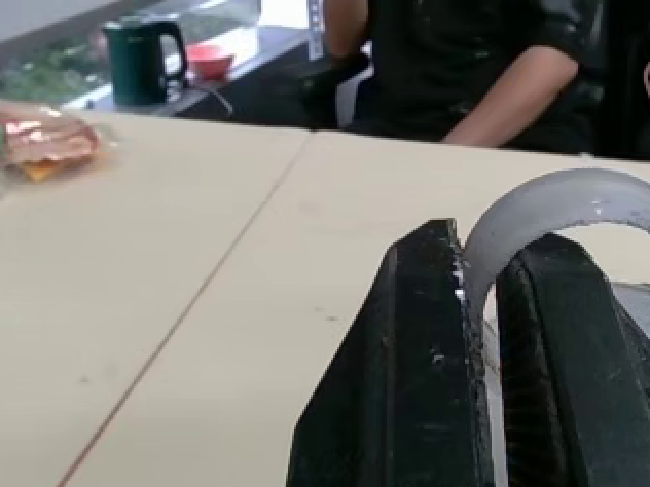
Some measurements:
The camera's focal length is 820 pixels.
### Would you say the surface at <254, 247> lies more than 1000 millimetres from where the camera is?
no

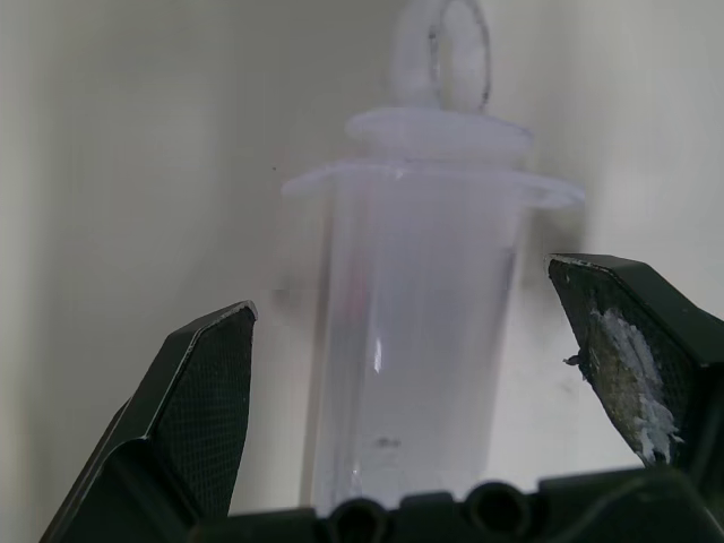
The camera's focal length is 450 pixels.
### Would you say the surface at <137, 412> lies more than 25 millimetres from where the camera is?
yes

